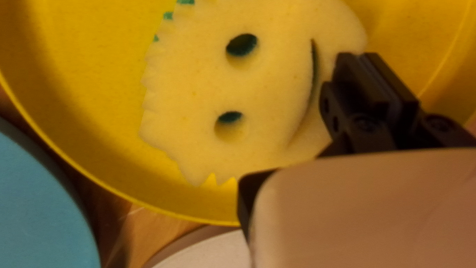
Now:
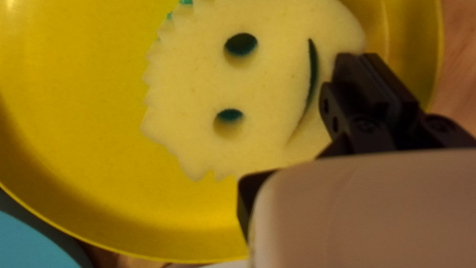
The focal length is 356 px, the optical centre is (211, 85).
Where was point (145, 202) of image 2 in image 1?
hidden
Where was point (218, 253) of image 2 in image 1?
hidden
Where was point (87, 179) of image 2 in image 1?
[110, 112]
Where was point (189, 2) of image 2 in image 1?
moved
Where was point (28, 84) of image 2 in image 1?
out of view
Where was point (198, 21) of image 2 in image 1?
moved
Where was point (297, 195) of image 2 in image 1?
on the gripper
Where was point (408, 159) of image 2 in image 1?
on the gripper
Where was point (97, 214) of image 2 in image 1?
[115, 157]
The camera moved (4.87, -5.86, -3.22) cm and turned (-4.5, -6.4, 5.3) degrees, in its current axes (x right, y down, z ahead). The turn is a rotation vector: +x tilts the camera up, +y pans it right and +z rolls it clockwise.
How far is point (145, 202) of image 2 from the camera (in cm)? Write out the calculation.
Match in image 1: hidden, so can't triangulate
Estimated depth ≈ 24.4 cm
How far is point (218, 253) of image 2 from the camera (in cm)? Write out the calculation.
Match in image 1: hidden, so can't triangulate
Estimated depth ≈ 24.3 cm
